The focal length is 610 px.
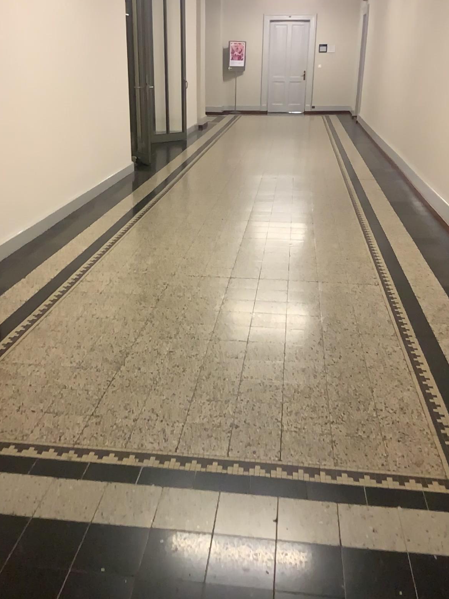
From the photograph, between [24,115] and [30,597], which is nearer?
[30,597]

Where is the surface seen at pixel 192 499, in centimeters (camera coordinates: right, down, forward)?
(-11, 68, 214)

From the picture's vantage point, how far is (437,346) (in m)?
3.26

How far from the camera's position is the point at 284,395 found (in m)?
2.79

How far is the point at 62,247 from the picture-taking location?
15.7ft

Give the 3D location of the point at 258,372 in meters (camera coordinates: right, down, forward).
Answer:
(0.16, 0.35, 2.98)

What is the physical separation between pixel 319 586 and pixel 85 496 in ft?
2.74

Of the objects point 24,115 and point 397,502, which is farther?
point 24,115

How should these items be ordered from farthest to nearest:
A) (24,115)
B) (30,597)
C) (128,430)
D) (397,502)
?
(24,115)
(128,430)
(397,502)
(30,597)

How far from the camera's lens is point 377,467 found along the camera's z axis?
233cm

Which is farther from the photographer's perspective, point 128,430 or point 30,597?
point 128,430

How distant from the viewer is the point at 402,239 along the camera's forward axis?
499cm

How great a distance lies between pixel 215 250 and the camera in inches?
186

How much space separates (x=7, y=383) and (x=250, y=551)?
57.9 inches

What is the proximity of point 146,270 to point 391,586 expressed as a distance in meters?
2.87

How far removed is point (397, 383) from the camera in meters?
2.90

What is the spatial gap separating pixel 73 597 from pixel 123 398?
1068 mm

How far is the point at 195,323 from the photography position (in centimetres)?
350

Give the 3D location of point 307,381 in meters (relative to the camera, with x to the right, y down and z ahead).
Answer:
(0.39, 0.38, 2.91)

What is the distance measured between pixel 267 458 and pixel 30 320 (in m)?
1.79

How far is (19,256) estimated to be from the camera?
4.61m

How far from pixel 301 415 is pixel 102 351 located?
1110 mm

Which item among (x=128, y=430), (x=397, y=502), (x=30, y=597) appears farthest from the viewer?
(x=128, y=430)
